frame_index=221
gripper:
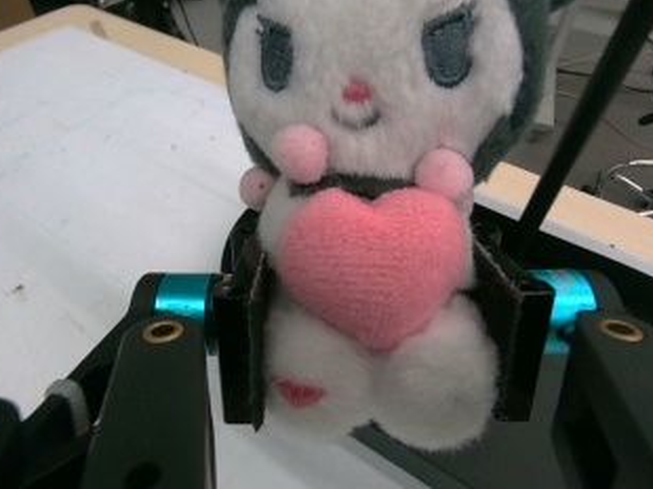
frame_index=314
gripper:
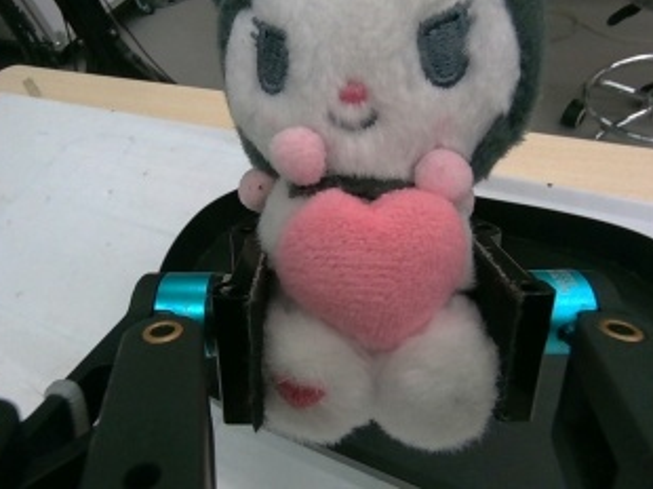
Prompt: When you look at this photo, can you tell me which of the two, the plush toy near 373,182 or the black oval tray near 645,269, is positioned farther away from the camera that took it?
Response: the black oval tray

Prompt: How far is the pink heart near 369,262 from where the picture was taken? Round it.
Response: 7 cm

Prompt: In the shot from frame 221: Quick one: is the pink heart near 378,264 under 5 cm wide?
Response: yes

